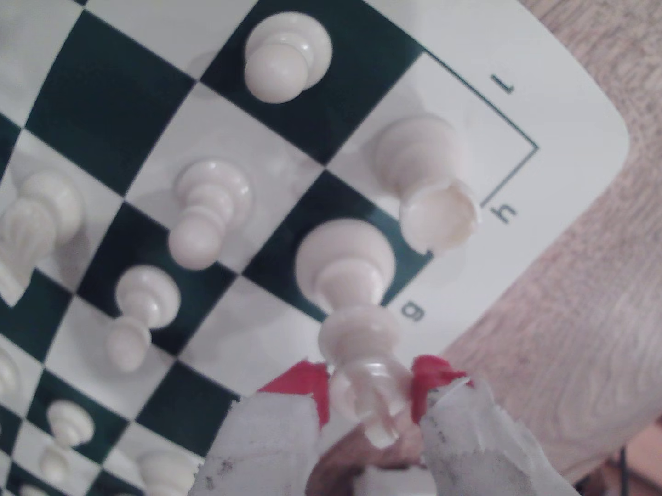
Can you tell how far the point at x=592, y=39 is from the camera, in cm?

11.9 centimeters.

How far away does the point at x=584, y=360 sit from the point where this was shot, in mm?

166 millimeters.

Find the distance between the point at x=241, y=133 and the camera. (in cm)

13.1 centimeters.

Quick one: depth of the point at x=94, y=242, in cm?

14.5 centimeters.

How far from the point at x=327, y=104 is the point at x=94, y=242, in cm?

7.4 centimeters.

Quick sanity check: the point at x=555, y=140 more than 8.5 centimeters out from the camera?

Yes.

